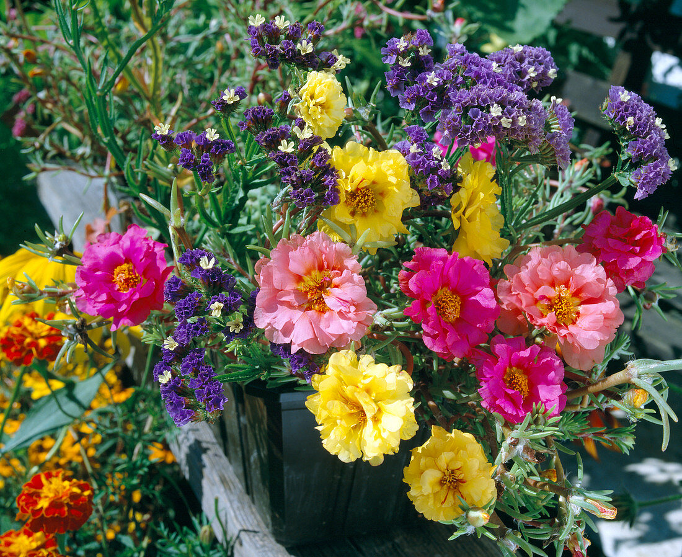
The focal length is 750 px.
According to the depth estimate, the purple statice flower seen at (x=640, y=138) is 37.0 cm from the camera.
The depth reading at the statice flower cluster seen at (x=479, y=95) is 35.4 cm.
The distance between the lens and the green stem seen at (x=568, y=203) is 39.4 cm.
